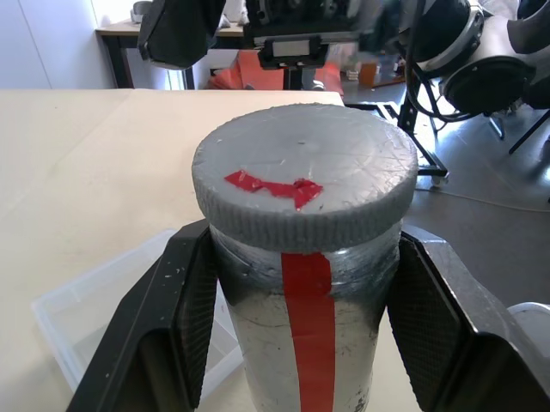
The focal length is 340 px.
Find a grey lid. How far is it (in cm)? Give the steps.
Location: (340, 148)
Edges: (193, 178), (415, 178)
Span in pixels = 415 − 193 = 222 px
Real span ≈ 4.3 cm
Depth = focal length × real span / span in pixels = 340 × 4.3 / 222 = 6.6 cm
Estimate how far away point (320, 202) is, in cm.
5.9
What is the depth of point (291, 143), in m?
0.076
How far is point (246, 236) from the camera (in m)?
0.062
